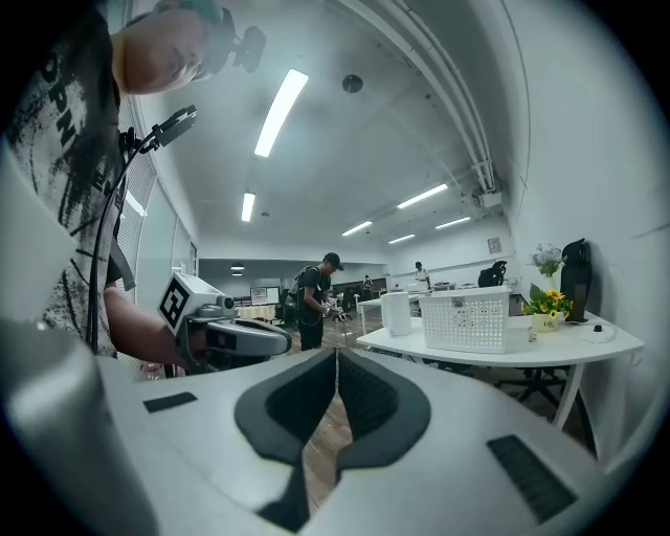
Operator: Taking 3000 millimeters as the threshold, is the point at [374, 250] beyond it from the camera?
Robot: yes
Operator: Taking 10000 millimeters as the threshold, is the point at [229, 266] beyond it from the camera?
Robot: no
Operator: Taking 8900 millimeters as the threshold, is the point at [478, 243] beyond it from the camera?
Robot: no
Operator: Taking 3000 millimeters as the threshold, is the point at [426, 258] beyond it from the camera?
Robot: yes
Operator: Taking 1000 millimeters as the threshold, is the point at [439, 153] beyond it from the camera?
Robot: yes
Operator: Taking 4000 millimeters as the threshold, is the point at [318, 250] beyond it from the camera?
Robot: yes
